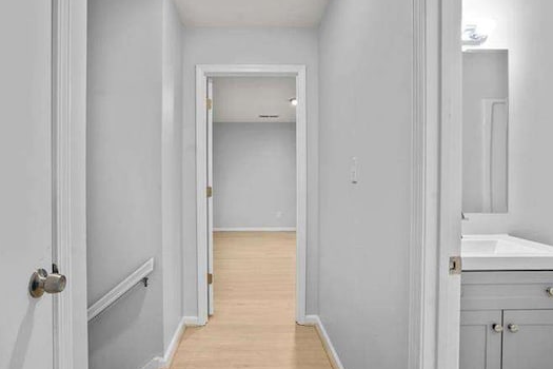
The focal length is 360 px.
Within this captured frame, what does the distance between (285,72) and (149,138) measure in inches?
49.8

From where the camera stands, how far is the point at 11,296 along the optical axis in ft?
2.40

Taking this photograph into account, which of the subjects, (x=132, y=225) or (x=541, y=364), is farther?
(x=132, y=225)

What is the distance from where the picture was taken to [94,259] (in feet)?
7.11

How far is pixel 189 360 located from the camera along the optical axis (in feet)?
7.61

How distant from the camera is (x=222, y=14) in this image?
2.62 metres

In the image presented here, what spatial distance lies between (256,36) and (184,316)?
2.27 metres

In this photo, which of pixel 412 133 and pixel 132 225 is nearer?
pixel 412 133

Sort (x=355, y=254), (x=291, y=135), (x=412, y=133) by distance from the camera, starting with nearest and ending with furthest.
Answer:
(x=412, y=133) → (x=355, y=254) → (x=291, y=135)

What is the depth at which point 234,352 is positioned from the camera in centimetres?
242

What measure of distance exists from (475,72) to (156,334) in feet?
7.80

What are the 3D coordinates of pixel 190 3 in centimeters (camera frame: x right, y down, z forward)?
(-60, -124, 245)

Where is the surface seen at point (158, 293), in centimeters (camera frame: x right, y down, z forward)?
(-72, 66, 219)

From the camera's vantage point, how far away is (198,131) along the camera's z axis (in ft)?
9.23

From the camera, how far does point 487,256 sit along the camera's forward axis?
1458 millimetres

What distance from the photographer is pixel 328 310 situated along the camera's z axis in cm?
252

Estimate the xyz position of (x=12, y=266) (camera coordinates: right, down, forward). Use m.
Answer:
(-0.55, 0.17, 0.74)

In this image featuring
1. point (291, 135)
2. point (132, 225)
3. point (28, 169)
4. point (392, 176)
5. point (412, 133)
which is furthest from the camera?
point (291, 135)

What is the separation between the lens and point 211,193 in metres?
3.10

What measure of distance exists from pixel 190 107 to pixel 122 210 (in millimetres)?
1037

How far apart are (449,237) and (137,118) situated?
180 cm

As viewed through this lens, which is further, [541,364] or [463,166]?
[463,166]

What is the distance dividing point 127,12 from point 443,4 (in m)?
1.83
